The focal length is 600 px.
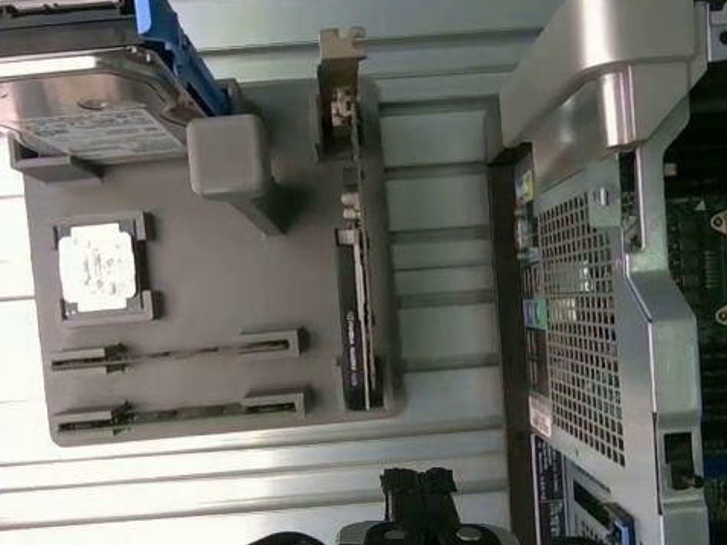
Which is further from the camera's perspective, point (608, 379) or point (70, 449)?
point (70, 449)

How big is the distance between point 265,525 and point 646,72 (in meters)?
0.317

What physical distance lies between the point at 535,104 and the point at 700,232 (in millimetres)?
161

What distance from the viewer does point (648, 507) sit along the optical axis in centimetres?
20.8

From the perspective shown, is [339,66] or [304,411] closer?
[339,66]

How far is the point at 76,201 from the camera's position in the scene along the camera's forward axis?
363 mm

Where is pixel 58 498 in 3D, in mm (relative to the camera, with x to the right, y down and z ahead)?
(-190, 141, 364)

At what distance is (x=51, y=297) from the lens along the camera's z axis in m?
0.359

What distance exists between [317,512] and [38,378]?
0.192 m

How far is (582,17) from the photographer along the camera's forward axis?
0.214 meters

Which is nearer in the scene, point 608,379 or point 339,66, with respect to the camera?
point 608,379

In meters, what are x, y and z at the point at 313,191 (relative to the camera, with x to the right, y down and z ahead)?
(-0.030, -0.048, 0.364)

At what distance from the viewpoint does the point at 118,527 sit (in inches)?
14.29

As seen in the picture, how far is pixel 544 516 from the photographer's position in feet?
1.141

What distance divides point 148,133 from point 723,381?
351 mm

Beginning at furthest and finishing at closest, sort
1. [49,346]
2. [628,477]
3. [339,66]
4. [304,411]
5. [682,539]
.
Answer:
[49,346] → [304,411] → [339,66] → [628,477] → [682,539]

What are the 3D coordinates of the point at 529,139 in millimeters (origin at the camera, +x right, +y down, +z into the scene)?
(84, -67, 309)

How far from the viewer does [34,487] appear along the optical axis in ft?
1.197

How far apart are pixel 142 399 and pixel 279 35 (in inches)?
9.39

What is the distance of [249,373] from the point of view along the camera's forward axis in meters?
0.357

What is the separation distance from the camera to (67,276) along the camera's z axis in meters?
0.347

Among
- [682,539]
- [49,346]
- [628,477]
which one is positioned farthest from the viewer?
[49,346]

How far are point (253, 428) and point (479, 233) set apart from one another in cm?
18.2
